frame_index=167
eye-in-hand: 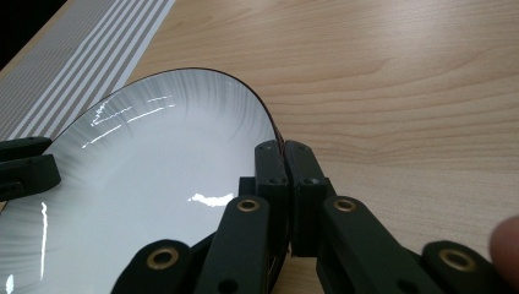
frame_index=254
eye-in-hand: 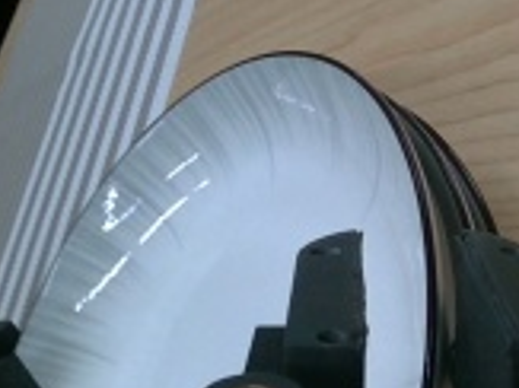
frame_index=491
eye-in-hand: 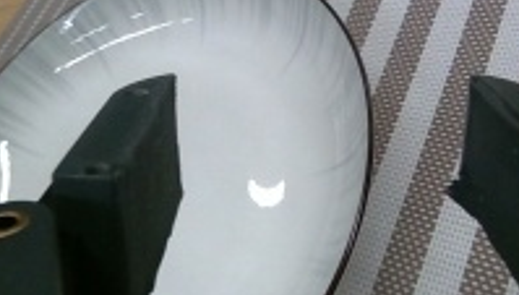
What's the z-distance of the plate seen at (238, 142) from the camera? Around 8.3 in
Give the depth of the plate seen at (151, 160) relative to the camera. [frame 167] Around 7.5 in
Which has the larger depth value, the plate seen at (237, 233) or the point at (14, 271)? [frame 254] The point at (14, 271)
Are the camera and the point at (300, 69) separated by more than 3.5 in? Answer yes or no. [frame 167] Yes
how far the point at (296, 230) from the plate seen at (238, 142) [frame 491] Around 1.7 in
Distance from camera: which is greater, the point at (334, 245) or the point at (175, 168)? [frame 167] The point at (175, 168)
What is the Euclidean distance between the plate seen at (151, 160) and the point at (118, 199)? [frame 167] Around 1.4 in
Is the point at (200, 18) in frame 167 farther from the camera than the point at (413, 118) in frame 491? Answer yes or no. Yes
